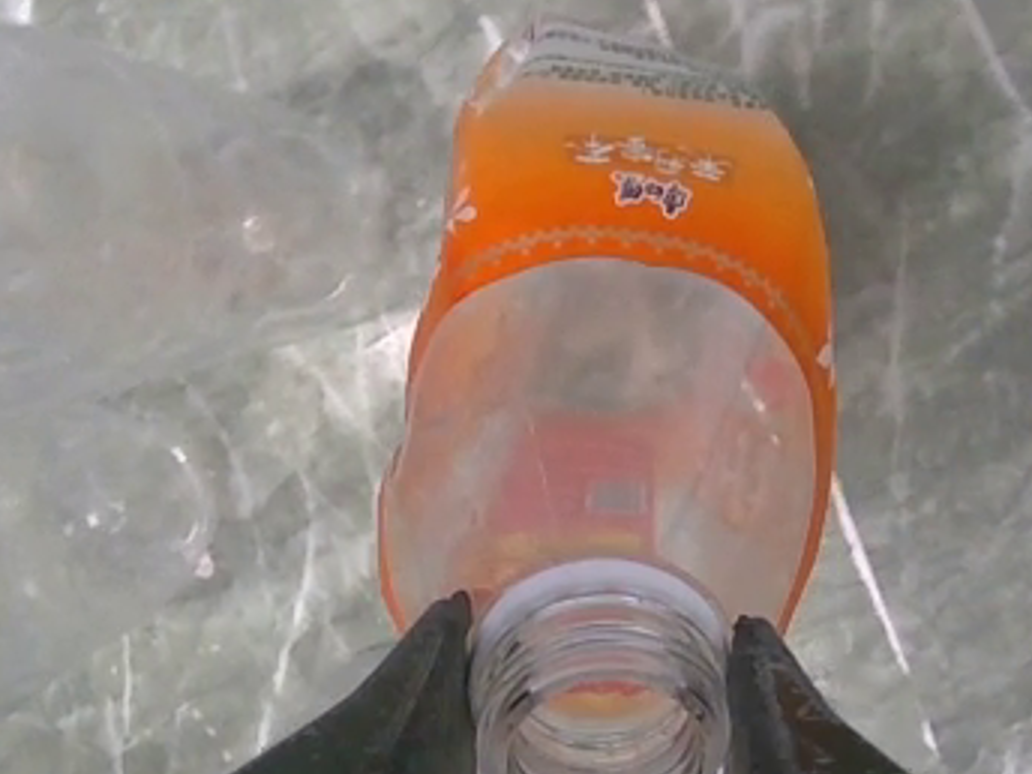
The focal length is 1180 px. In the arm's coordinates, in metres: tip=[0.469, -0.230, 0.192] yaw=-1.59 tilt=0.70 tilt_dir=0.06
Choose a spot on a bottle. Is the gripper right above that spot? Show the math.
Bottle: pixel (619, 436)
Going straight down, the gripper lands at: (618, 629)
Error right in the picture ≈ 0.000 m
Error up in the picture ≈ 0.024 m
Picture right, in the arm's axes = (cos(yaw), sin(yaw)) = (cos(-1.59), sin(-1.59)) = (-0.019, -1.000)
Picture up, in the arm's axes = (-sin(yaw), cos(yaw)) = (1.000, -0.019)
Move = error right × picture right + error up × picture up = 0.000 × (-0.019, -1.000) + 0.024 × (1.000, -0.019) = (0.024, 0.000) m
New position = tip + move = (0.469, -0.230) + (0.024, 0.000) = (0.493, -0.230) m
Length of the move = √(0.024² + 0.000²) = 0.024 m
Lined up (within 0.02 m)? 0.024 ≥ 0.02, so no
